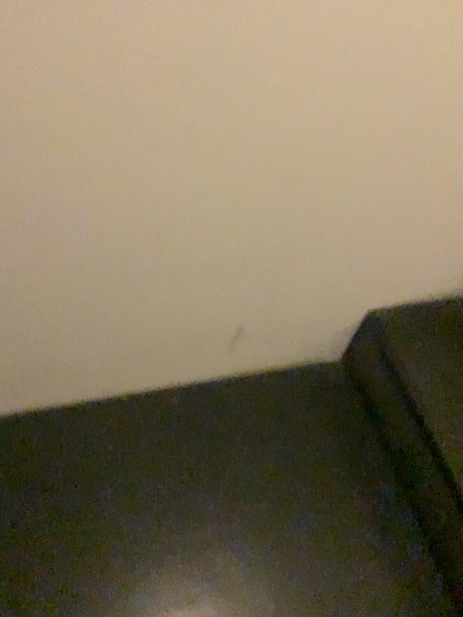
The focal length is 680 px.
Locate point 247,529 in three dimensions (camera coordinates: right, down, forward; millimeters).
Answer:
(28, 398, 1213)

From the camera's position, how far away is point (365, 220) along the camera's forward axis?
1102 mm

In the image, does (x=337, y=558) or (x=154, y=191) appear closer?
(x=154, y=191)

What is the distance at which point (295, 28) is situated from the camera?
0.76 metres

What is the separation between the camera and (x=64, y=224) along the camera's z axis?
902 millimetres

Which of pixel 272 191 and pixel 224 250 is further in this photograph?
pixel 224 250

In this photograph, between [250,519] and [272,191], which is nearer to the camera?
[272,191]

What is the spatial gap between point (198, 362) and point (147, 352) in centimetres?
12

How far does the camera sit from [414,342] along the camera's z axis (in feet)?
4.35

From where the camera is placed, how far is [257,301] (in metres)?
1.20

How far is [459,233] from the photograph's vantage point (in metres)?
1.21

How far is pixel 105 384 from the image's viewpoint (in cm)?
128

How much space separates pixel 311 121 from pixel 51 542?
80 cm

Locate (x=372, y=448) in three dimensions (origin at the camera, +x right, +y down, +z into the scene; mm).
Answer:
(284, 283, 1365)

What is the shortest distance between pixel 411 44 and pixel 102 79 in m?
0.38

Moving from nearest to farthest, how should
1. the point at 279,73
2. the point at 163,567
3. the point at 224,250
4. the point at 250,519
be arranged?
1. the point at 279,73
2. the point at 224,250
3. the point at 163,567
4. the point at 250,519

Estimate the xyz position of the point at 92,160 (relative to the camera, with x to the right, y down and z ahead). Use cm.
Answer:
(-17, -18, 83)

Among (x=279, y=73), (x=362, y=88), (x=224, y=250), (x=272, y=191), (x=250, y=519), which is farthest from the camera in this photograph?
(x=250, y=519)

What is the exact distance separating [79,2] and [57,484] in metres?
0.84

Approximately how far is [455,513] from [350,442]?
27 centimetres

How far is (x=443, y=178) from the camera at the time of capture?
107 cm

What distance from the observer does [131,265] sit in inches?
40.0

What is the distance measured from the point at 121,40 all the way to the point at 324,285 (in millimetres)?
631
